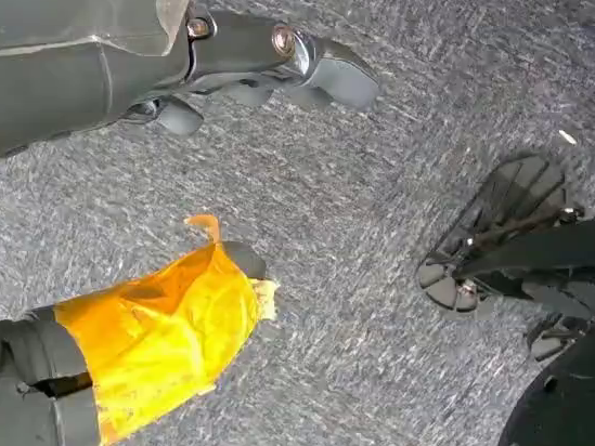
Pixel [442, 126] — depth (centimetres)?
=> 62.5
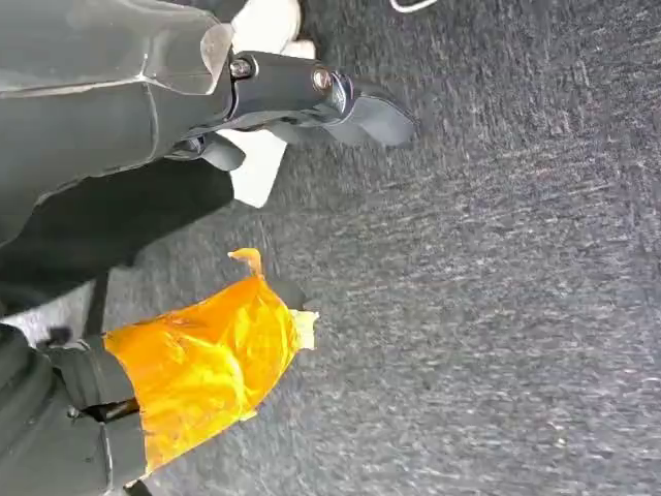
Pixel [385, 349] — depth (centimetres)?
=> 67.2
